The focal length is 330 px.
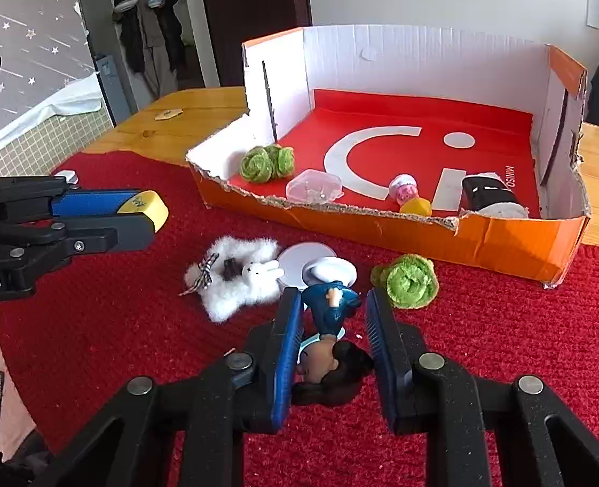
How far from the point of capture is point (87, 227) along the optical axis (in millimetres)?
129

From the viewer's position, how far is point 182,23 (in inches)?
79.70

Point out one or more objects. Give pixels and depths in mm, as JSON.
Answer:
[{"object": "small figurine", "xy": [332, 333], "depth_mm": 106}]

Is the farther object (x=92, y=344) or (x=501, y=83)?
(x=501, y=83)

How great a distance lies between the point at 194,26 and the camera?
158.8cm

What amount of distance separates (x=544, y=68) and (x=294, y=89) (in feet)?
0.892

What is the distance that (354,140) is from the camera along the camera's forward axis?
314 millimetres

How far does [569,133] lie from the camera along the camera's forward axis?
6.45 inches

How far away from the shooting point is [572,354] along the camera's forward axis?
0.123 metres

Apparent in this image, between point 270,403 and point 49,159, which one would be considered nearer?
point 270,403

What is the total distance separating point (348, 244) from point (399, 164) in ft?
0.343

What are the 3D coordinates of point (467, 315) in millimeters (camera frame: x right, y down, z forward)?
(90, 41, 160)

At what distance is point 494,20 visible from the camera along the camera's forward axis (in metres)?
0.872

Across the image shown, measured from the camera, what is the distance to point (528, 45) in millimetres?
213

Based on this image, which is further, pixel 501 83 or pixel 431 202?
pixel 501 83

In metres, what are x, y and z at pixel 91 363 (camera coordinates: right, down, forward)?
(-0.136, 0.080, 0.174)

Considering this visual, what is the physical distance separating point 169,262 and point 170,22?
2.528 metres

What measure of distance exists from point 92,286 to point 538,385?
0.277 meters
